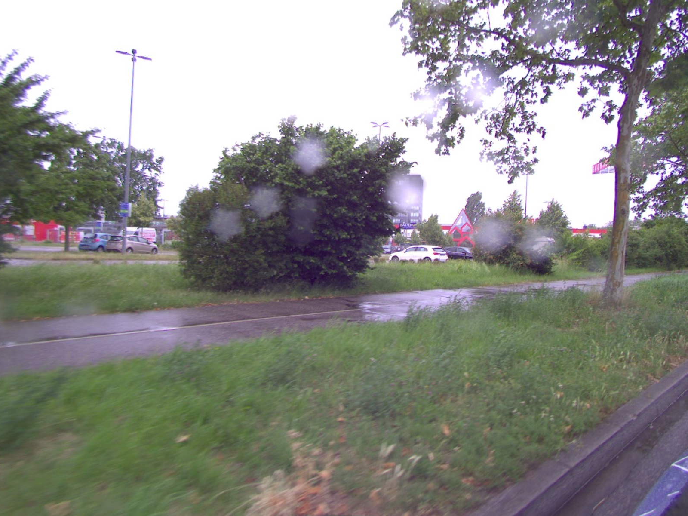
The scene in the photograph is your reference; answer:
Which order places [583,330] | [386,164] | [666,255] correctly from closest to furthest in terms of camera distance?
[583,330] → [386,164] → [666,255]

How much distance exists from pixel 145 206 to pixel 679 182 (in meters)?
46.2

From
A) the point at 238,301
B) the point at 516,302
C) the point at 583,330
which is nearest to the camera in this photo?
the point at 583,330

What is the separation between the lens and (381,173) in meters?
12.5

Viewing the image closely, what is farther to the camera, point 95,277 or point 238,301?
point 95,277

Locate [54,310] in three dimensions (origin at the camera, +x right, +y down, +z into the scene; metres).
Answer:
(-5.15, 0.90, 7.58)

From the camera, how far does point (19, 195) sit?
888 centimetres

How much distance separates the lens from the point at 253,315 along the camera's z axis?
26.7ft

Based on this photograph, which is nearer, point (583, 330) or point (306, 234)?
point (583, 330)

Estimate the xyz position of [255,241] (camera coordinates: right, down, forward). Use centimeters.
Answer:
(-226, -40, 1080)

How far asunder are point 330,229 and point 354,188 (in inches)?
87.4

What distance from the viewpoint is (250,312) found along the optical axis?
27.8ft

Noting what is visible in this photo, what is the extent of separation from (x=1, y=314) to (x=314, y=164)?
725 centimetres

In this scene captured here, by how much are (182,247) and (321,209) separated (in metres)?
3.86

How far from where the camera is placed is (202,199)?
11.3 metres

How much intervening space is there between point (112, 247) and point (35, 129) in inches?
915

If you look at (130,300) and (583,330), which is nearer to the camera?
(583,330)

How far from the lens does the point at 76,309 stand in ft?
25.5

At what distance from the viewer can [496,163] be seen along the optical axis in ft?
42.2

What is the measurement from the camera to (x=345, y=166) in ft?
39.5

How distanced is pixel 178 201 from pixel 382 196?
5572mm

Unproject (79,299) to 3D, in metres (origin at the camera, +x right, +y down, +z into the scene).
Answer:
(-5.22, 0.78, 8.42)

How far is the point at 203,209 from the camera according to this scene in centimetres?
1110
